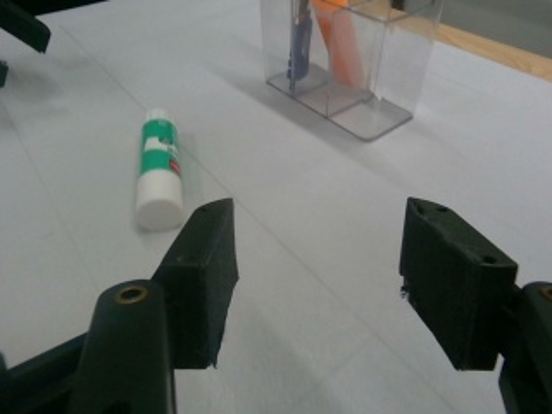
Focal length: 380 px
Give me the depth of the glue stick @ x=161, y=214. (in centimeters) 20.7 centimeters
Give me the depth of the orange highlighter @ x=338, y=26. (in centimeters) 23.9 centimeters
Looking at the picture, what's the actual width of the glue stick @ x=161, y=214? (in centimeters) 2.1 centimeters
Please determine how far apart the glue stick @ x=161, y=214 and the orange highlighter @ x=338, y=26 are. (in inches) 6.3 inches
